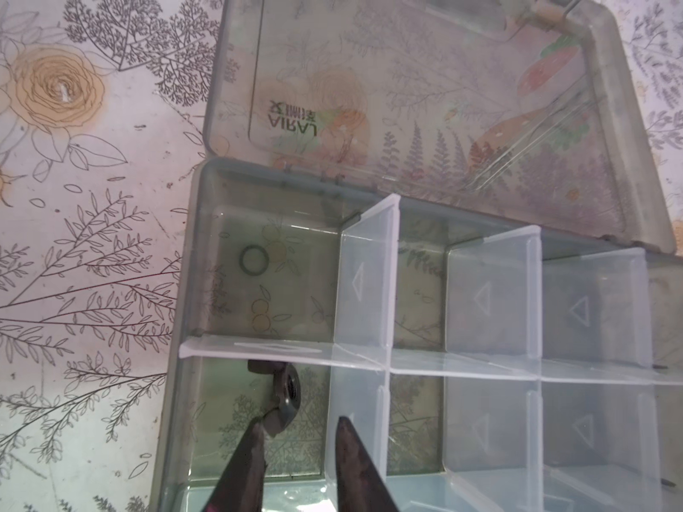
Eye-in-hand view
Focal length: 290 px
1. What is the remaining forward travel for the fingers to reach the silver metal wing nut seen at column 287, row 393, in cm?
Approx. 3.7 cm
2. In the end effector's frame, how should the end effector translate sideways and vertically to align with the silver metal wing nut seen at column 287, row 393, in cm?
Left by 0.6 cm; down by 2.4 cm
